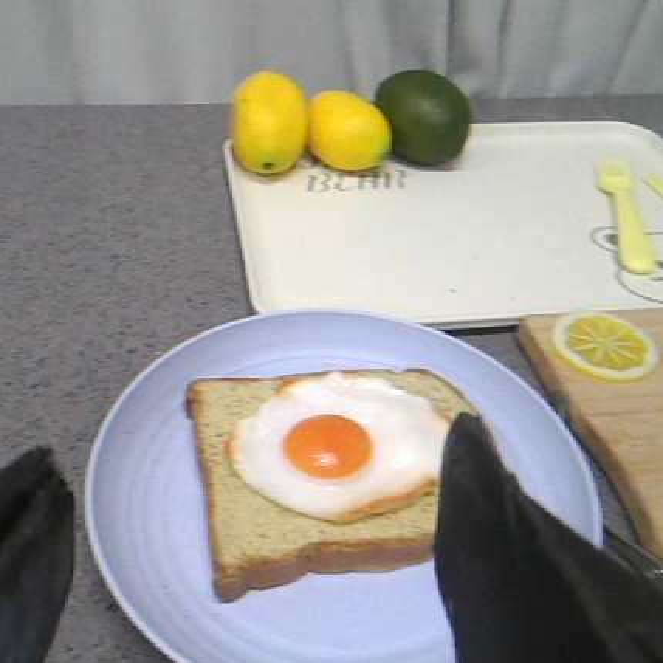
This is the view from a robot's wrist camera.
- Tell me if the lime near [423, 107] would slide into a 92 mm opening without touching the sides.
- yes
